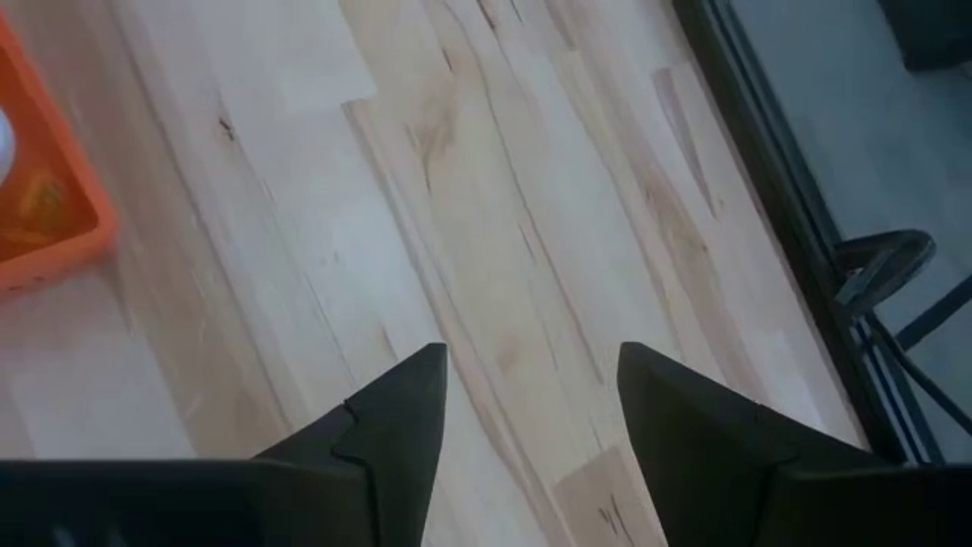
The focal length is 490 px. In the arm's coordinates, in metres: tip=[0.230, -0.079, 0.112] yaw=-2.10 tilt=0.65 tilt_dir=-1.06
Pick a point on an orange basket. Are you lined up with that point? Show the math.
Orange basket: at (55, 207)
Going straight down, the gripper lands at: (409, 364)
Gap right in the image ≈ -0.122 m
Gap up in the image ≈ 0.044 m
Image right, in the arm's axes = (cos(yaw), sin(yaw)) = (cos(-2.10), sin(-2.10)) = (-0.505, -0.863)
Image up, in the arm's axes = (-sin(yaw), cos(yaw)) = (0.863, -0.505)
Move = gap right × image right + gap up × image up = -0.122 × (-0.505, -0.863) + 0.044 × (0.863, -0.505) = (0.100, 0.083) m
Target = tip + move = (0.230, -0.079) + (0.100, 0.083) = (0.330, 0.004) m
Distance to move = √(0.100² + 0.083²) = 0.130 m
Lined up (within 0.02 m)? 0.130 ≥ 0.02, so no
